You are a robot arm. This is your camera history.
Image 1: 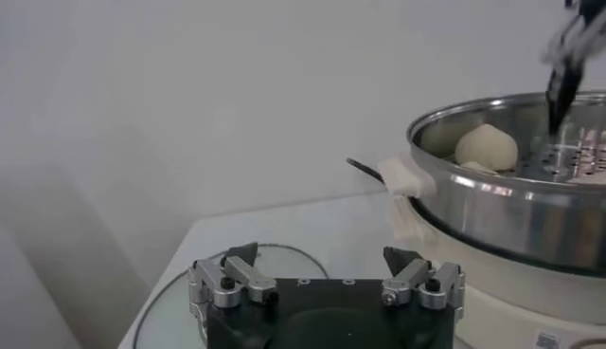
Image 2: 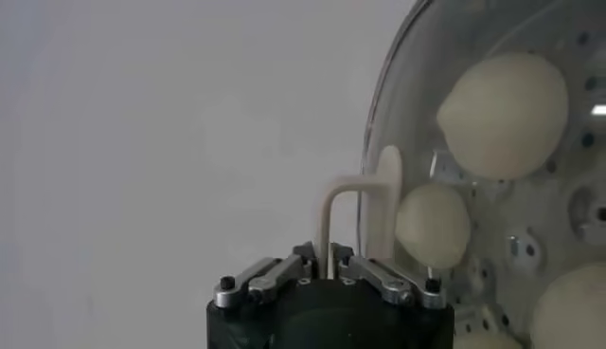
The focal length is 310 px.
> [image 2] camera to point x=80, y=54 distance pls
41.5 centimeters
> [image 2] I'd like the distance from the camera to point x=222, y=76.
42.2 centimeters
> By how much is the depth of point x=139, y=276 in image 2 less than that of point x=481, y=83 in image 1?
10.5 centimeters
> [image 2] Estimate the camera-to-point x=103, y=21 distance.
40.7 centimeters
